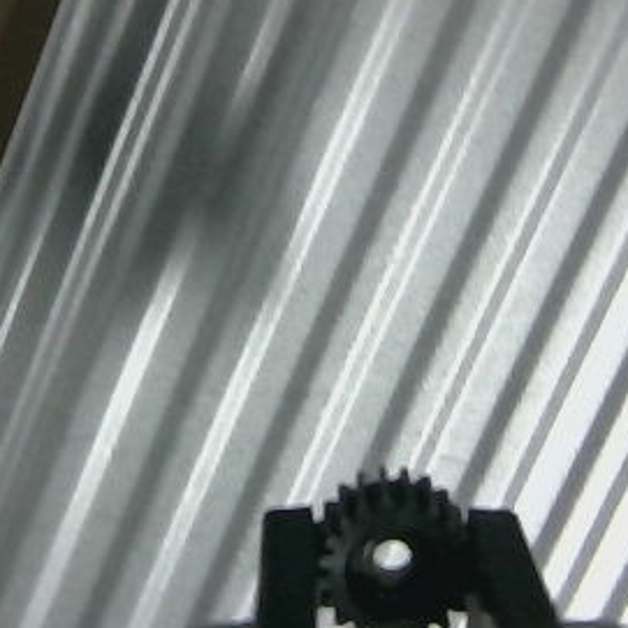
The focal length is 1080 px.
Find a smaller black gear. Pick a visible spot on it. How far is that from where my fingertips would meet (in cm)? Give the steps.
Where the fingertips would meet: pixel (389, 578), depth ≈ 16.0 cm
Smaller black gear: pixel (390, 527), depth ≈ 14.7 cm
Forward = object depth − fingertip depth = 14.7 − 16.0 = -1.3 cm
Right of the fingertips ≈ -0.1 cm
Down from the fingertips ≈ -1.2 cm
Distance = √(forward² + right² + down²) = √((-1.3)² + (-0.1)² + (-1.2)²) = 1.8 cm
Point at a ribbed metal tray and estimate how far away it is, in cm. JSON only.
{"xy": [529, 121], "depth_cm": 20.5}
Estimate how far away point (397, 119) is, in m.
0.20
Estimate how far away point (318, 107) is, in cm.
20.0
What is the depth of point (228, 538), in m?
0.22
